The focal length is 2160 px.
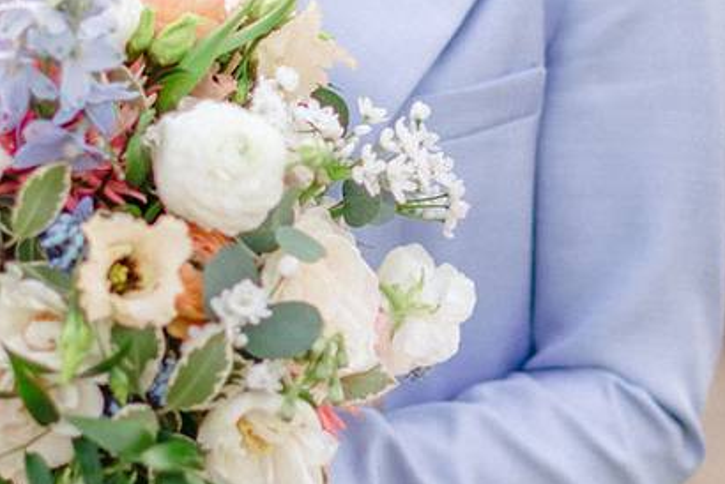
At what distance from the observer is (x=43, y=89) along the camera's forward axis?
4.95 feet

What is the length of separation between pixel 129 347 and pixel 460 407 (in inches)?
16.4

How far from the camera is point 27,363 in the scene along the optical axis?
1.48 m

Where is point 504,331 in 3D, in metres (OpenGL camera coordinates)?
(0.12, -0.08, -1.89)

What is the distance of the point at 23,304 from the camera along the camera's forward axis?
1.49m

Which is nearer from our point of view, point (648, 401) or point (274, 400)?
point (274, 400)

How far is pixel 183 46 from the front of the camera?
1.58 meters

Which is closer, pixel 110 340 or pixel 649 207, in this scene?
pixel 110 340

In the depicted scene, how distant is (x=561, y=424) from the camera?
1.81 metres

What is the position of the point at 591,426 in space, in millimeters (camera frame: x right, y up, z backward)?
(190, -153, -1808)

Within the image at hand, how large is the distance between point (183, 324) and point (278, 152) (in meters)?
0.14

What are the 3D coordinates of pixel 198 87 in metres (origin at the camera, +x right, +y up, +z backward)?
(-0.12, 0.12, -1.63)

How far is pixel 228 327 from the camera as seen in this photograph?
59.2 inches

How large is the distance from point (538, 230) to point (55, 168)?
0.53 m

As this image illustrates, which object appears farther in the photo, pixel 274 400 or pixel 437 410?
pixel 437 410

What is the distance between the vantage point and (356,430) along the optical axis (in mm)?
1792

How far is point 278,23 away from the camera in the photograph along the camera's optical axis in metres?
1.65

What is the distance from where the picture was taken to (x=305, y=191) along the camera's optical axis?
161 centimetres

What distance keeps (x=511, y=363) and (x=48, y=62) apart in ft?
1.93

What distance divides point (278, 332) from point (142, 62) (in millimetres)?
232

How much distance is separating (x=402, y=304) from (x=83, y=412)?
0.29m
